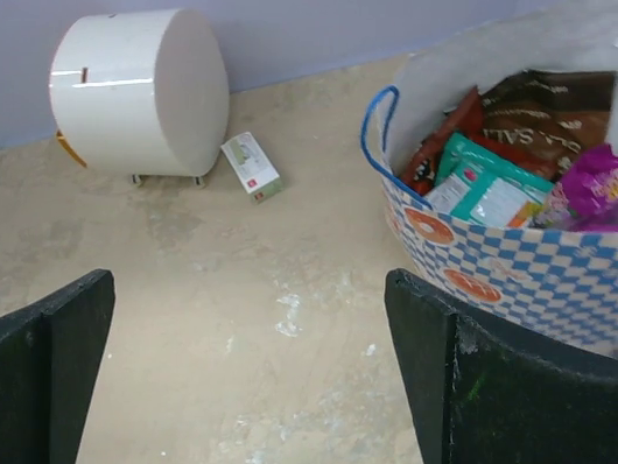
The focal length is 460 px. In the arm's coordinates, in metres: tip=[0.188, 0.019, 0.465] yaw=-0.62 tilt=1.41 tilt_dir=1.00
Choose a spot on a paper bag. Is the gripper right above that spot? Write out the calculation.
Paper bag: at (478, 266)
Spot straight below the gripper: (371, 428)
Error right in the image ≈ 0.114 m
Error up in the image ≈ 0.094 m
Image right, in the arm's axes = (cos(yaw), sin(yaw)) = (cos(-0.62), sin(-0.62)) = (0.814, -0.581)
Image up, in the arm's axes = (-sin(yaw), cos(yaw)) = (0.581, 0.814)
Move = error right × image right + error up × image up = 0.114 × (0.814, -0.581) + 0.094 × (0.581, 0.814) = (0.147, 0.010) m
Goal = tip + move = (0.188, 0.019) + (0.147, 0.010) = (0.335, 0.029) m
Distance to move = √(0.147² + 0.010²) = 0.147 m
Lined up (within 0.02 m)? 0.147 ≥ 0.02, so no
